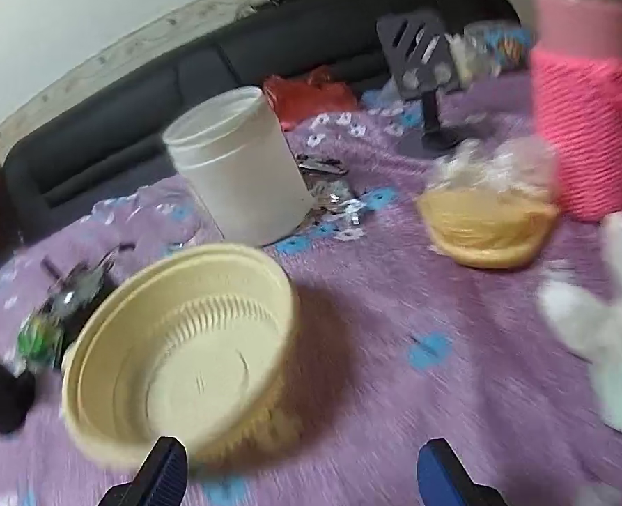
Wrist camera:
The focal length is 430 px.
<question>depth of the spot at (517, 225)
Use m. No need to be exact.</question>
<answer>0.23</answer>
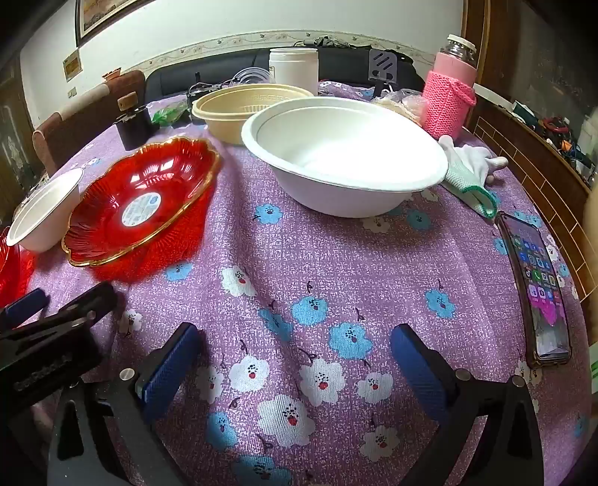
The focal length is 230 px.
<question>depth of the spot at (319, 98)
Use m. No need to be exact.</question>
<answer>0.18</answer>
